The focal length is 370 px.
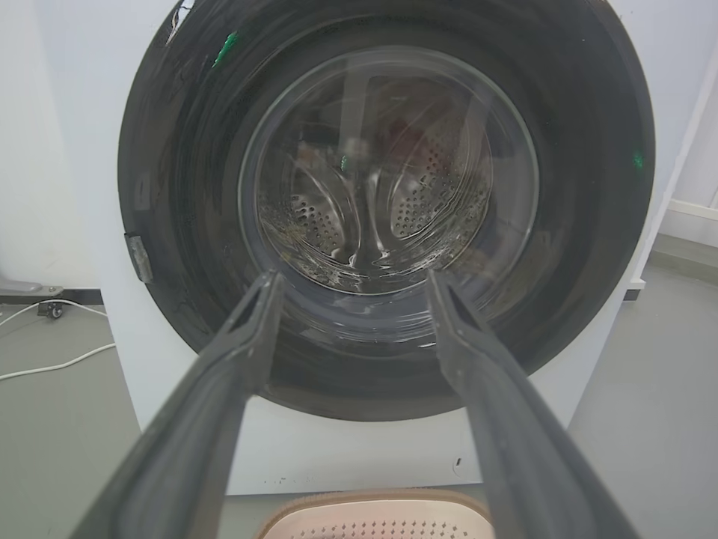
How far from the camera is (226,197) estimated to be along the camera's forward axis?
1.178ft

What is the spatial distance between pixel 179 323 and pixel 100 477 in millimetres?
435

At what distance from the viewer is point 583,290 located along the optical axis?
387 millimetres

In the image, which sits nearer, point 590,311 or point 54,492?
point 590,311

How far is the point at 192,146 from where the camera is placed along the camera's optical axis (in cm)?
31.6

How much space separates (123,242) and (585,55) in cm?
45.4

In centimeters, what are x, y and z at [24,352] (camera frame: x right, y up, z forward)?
(-82.6, -20.5, 88.5)

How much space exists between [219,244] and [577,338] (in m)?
0.45

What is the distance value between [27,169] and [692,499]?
1579mm

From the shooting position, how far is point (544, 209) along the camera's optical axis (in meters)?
0.37

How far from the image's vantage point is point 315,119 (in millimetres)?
357

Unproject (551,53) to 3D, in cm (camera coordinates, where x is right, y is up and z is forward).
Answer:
(15.7, 17.7, 28.9)

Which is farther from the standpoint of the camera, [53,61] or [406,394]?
[406,394]

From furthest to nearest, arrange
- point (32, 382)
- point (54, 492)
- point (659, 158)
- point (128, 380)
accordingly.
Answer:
point (32, 382), point (54, 492), point (128, 380), point (659, 158)

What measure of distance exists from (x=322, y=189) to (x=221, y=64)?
0.520 feet

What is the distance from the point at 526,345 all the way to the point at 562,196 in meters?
0.17

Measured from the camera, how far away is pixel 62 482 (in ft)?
1.98

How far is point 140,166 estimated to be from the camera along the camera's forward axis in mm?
310

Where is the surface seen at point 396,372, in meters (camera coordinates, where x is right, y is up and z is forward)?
(0.043, -0.122, 0.438)

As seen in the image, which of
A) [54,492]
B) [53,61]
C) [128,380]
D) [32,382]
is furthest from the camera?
[32,382]

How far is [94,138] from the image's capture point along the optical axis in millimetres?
323

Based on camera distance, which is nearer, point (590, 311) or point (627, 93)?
point (627, 93)

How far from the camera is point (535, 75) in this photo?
30.2 centimetres
